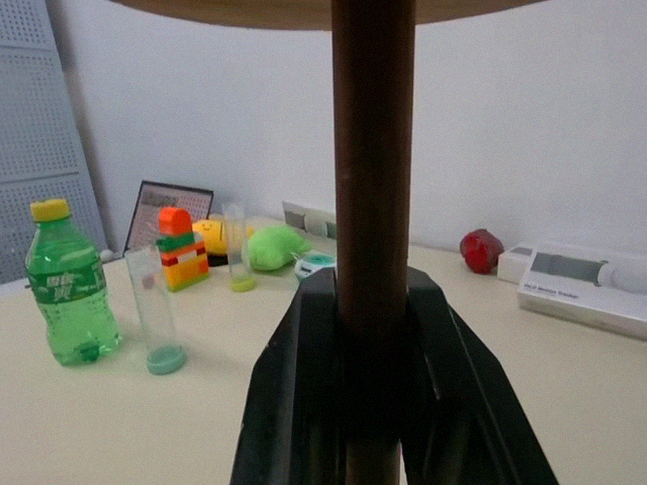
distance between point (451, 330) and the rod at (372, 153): 1.3 inches
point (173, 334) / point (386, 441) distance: 14.1 inches
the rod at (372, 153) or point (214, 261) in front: the rod at (372, 153)
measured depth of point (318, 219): 26.2 inches
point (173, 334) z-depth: 15.4 inches
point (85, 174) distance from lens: 54.7 inches
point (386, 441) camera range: 2.9 inches
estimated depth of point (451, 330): 2.6 inches
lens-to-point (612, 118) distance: 18.9 inches
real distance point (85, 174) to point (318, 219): 43.8 inches
